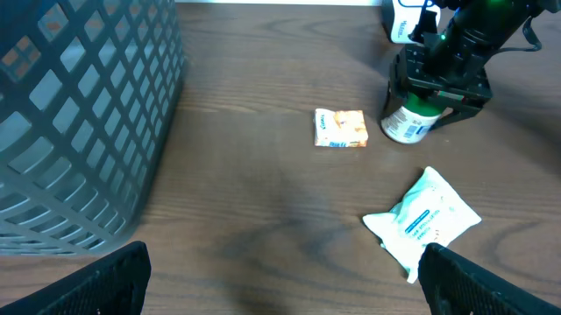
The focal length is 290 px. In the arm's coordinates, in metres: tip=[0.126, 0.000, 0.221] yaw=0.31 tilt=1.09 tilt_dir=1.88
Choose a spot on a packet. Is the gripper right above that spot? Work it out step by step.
Packet: at (431, 217)
Spot straight below the gripper: below the image
Offset right in the image ≈ 0.177 m
Offset up in the image ≈ 0.110 m
Image right, in the arm's axes = (cos(yaw), sin(yaw)) = (cos(0.31), sin(0.31)) = (0.952, 0.305)
Image up, in the arm's axes = (-sin(yaw), cos(yaw)) = (-0.305, 0.952)
Move = offset right × image right + offset up × image up = 0.177 × (0.952, 0.305) + 0.110 × (-0.305, 0.952) = (0.135, 0.159) m
New position = tip + move = (0.126, 0.000) + (0.135, 0.159) = (0.261, 0.159) m
Length of the move = √(0.135² + 0.159²) = 0.209 m
Lined up (within 0.02 m)? 0.209 ≥ 0.02, so no
